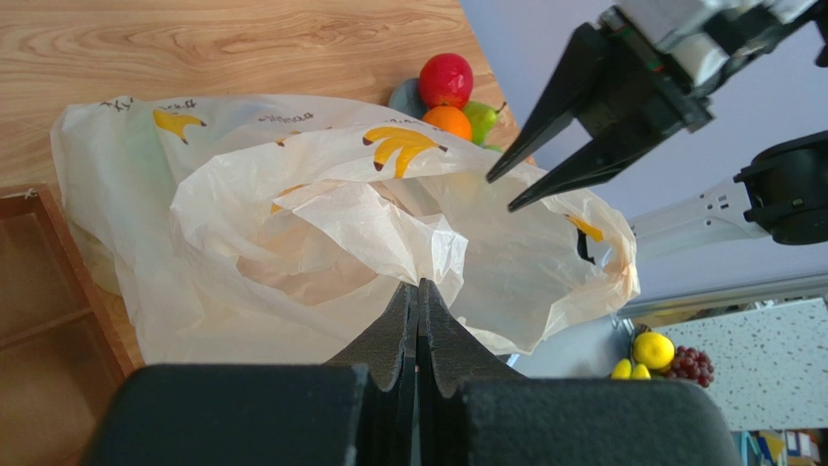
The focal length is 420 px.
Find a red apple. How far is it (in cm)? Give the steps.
Pixel: (447, 78)
Edge pixels: (418, 80), (473, 81)
Size in the image = sqrt((473 - 418)^2 + (81 - 80)^2) = 55 px
True size ≈ 7.6 cm
Depth = focal length * true size / size in the image = 420 * 7.6 / 55 = 58.0 cm
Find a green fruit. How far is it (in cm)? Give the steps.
Pixel: (481, 114)
Edge pixels: (462, 109), (494, 125)
Size in the image = sqrt((494 - 462)^2 + (125 - 109)^2) = 36 px
True size ≈ 5.2 cm
Depth = focal length * true size / size in the image = 420 * 5.2 / 36 = 60.7 cm
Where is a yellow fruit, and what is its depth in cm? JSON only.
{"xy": [654, 350], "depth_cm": 87.0}
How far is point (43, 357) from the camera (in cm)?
27.8
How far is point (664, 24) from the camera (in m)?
0.202
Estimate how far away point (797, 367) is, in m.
2.006
